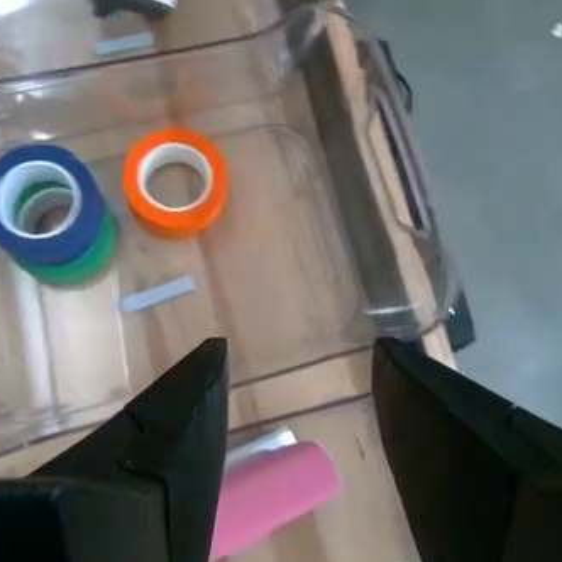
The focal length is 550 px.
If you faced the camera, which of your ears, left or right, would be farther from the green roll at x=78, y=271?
Left.
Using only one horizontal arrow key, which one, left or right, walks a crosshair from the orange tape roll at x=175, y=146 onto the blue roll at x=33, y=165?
Left.
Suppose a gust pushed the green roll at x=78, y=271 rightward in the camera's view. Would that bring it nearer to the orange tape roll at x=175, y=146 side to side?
Yes.
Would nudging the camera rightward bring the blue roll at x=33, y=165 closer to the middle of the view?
No.
